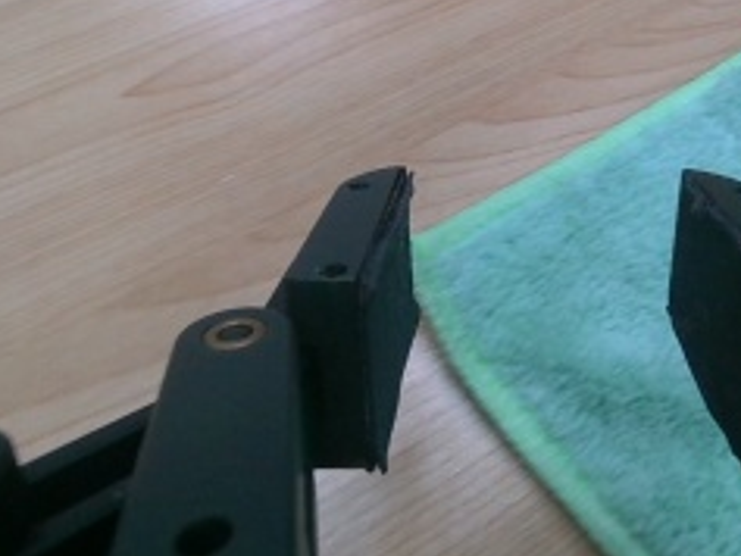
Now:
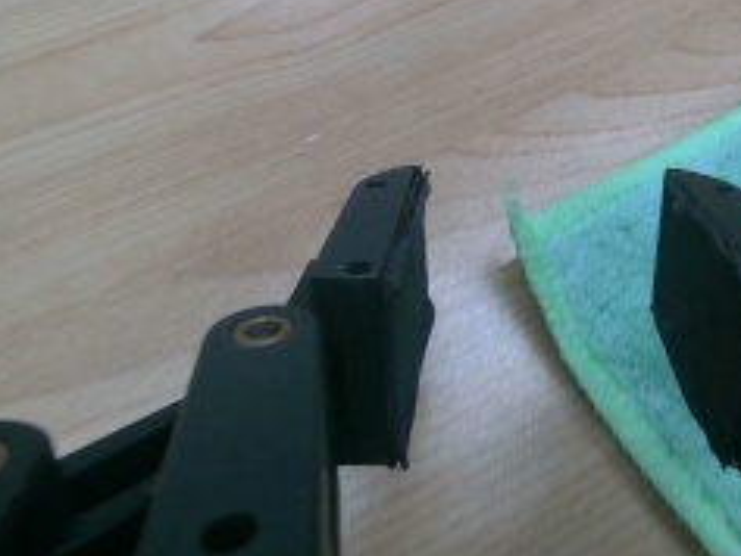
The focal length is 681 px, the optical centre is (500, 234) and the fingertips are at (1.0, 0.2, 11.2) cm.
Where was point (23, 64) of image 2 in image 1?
out of view
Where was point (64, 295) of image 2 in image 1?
[0, 333]
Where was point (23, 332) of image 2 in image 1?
out of view
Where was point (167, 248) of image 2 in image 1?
[95, 285]
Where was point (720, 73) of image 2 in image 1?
[605, 94]
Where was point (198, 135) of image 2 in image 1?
[124, 182]
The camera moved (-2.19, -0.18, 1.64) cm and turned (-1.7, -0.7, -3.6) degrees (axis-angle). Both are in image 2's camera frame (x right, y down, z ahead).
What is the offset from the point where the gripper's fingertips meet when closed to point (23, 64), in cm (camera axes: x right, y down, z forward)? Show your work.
Match in image 1: out of view, so can't triangulate
Depth by eye ≈ 14.9 cm
Right of the camera ≈ -10.6 cm
Down from the camera ≈ -3.8 cm
Offset = (right, down, depth) − fingertips = (-10.6, -3.8, 14.9) − (1.0, 0.2, 11.2) = (-11.6, -4.0, 3.7) cm
Between the fingers? no
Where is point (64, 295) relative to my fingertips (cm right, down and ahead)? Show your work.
Match in image 1: (0, 333)
Lens distortion: small
Corrected for the turn = (0, 333) rotated by (1.7, 0.7, 3.6) degrees = (10, 281)
Shift in x = 10 − 64 = -54 px
Pixels from centre = 10 − 500 = -490 px
Depth = (focal length × move right − pixels from centre × move ahead) / shift = (681 × (-2.19) − (-490) × 1.64) / (-54) = (-1491.39 − (-803.6)) / (-54) = -687.79 / (-54) = 12.7 cm
Right of the camera = (x − centre x) × depth / focal length = (64 − 500) × 12.7 / 681 = -8.1 cm
Down from the camera = (y − centre y) × depth / focal length = (295 − 234) × 12.7 / 681 = 1.1 cm
Offset = (right, down, depth) − fingertips = (-8.1, 1.1, 12.7) − (1.0, 0.2, 11.2) = (-9.1, 0.9, 1.5) cm
Between the fingers? no
